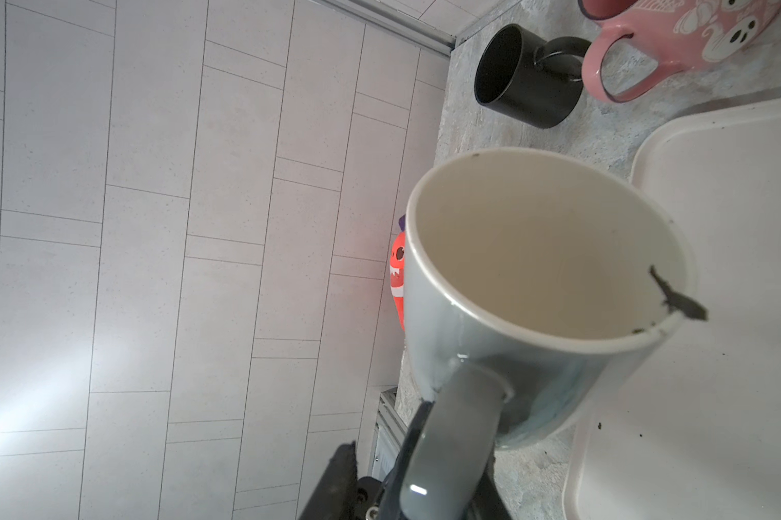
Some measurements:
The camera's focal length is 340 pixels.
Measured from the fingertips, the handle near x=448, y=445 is 3 centimeters away.
